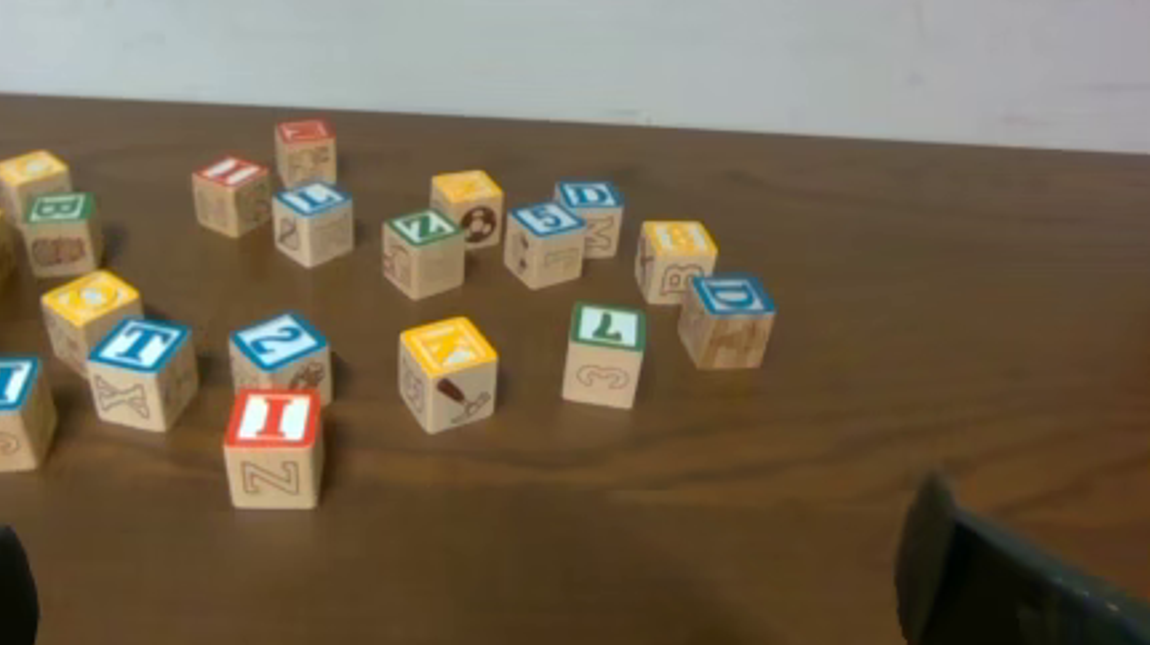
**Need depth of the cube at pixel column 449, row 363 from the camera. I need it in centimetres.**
approximately 32.9 cm

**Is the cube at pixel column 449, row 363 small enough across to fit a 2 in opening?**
yes

